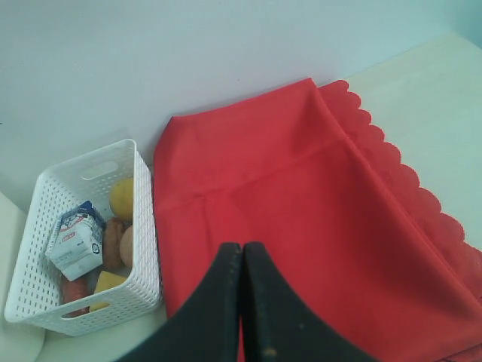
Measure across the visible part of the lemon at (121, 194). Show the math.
Actual span ≈ 5.0 cm
Edges: (121, 180), (121, 218)
Apparent span = 218 − 180 = 38 px
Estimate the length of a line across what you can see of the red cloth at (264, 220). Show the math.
Actual span ≈ 34.0 cm
Edges: (156, 220), (454, 220)
Apparent span = 454 − 156 = 298 px
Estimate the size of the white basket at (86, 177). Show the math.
Actual span ≈ 22.2 cm
Edges: (70, 160), (85, 332)
Apparent span = √((85 − 70)² + (332 − 160)²) = 173 px
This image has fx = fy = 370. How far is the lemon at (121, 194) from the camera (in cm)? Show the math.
Distance = focal length × actual span ÷ apparent span = 370 × 5.0 ÷ 38 = 48.7 cm
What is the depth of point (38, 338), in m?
0.435
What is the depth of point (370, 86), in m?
0.555
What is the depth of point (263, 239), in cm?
43.8
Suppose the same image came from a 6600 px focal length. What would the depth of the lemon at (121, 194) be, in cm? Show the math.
Distance = focal length × actual span ÷ apparent span = 6600 × 5.0 ÷ 38 = 868.4 cm
